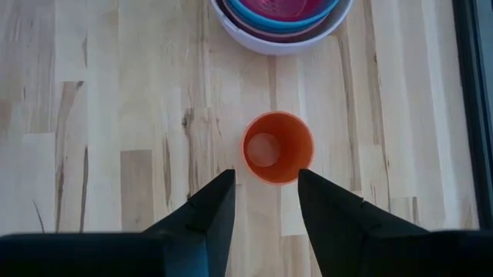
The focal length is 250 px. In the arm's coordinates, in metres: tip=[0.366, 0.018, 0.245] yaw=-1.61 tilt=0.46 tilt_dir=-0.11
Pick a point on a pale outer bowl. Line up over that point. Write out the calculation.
Pale outer bowl: pixel (269, 45)
Going straight down, the gripper lands at: (250, 170)
Gap right in the picture ~ 0.021 m
Gap up in the picture ~ 0.143 m
Picture right, in the arm's axes = (cos(yaw), sin(yaw)) = (cos(-1.61), sin(-1.61)) = (-0.039, -0.999)
Picture up, in the arm's axes = (-sin(yaw), cos(yaw)) = (0.999, -0.039)
Move = gap right * picture right + gap up * picture up = 0.021 * (-0.039, -0.999) + 0.143 * (0.999, -0.039) = (0.142, -0.027) m
New position = tip + move = (0.366, 0.018) + (0.142, -0.027) = (0.508, -0.009) m
Length of the move = sqrt(0.142**2 + (-0.027)**2) = 0.145 m
Already lined up (within 0.02 m)? 0.145 >= 0.02, so no
